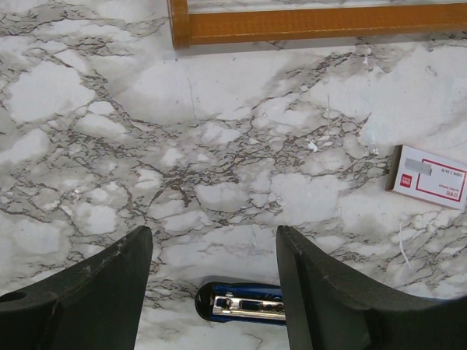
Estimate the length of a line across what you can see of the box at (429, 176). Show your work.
True size: about 3.9 cm
Edge pixels: (423, 200), (436, 155)
Apparent size = sqrt((436 - 423)^2 + (200 - 155)^2) = 47 px
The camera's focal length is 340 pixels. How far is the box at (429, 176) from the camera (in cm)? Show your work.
Distance from the camera = focal length * true size / apparent size = 340 * 3.9 / 47 = 28.2 cm
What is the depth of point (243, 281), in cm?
26.1
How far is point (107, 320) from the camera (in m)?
0.091
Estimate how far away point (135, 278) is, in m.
0.119
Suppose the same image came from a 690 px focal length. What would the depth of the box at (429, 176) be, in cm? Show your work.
Distance from the camera = focal length * true size / apparent size = 690 * 3.9 / 47 = 57.3 cm
